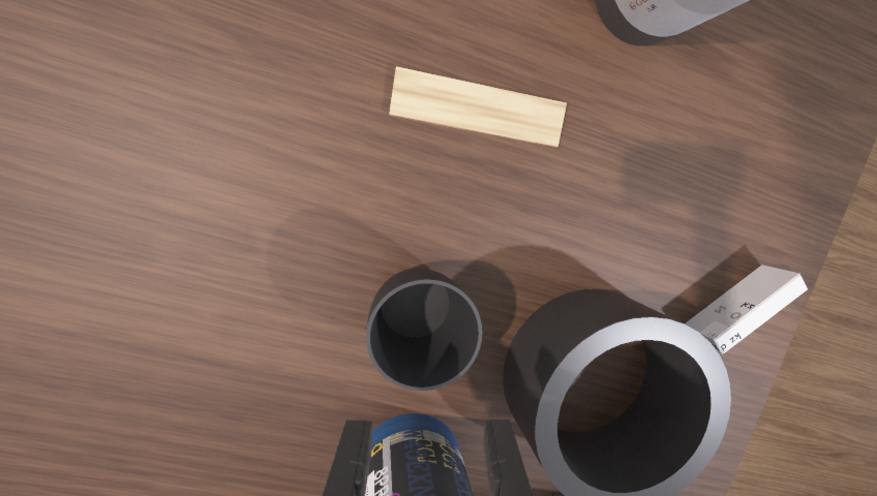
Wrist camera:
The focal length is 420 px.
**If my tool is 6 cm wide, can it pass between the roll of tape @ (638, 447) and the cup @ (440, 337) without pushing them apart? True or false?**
False

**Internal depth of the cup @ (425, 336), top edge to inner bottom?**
4 cm

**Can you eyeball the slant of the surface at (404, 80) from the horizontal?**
0°

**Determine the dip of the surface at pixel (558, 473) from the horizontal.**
0°

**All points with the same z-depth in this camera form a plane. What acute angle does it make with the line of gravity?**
77°

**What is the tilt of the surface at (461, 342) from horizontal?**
86°

